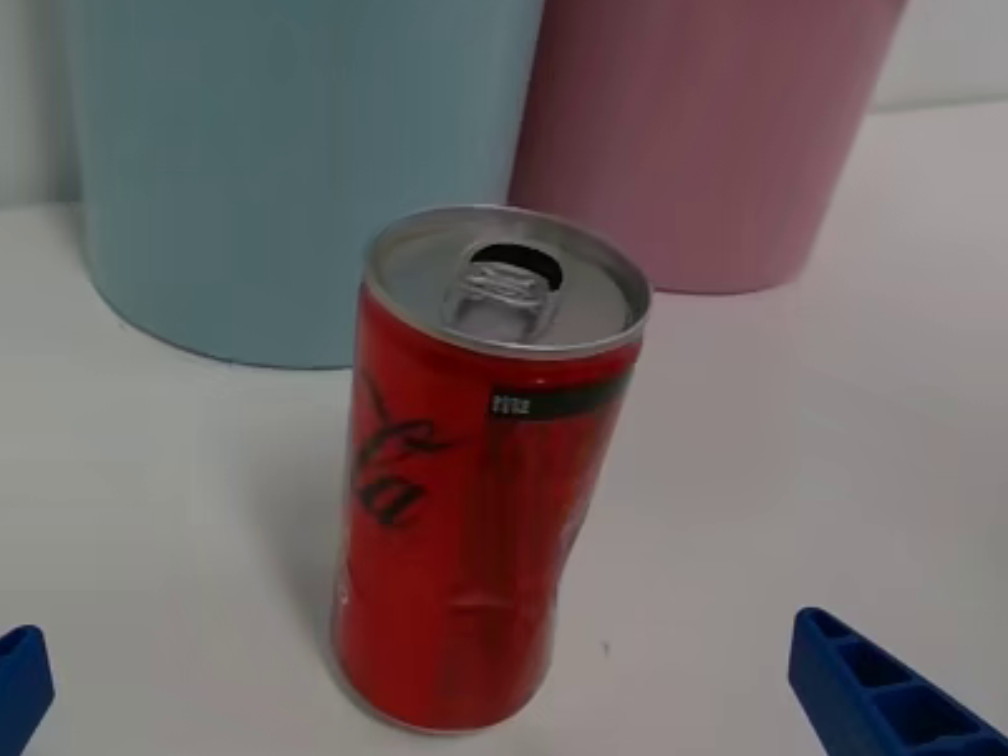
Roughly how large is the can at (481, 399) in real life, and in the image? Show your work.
Actual size ~ 10.9 cm
Edges: (406, 726), (524, 213)
Size in pixels = sqrt((524 - 406)**2 + (726 - 213)**2) = 526 px
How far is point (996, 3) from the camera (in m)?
0.610
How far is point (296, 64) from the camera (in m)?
0.266
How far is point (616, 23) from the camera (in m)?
0.347
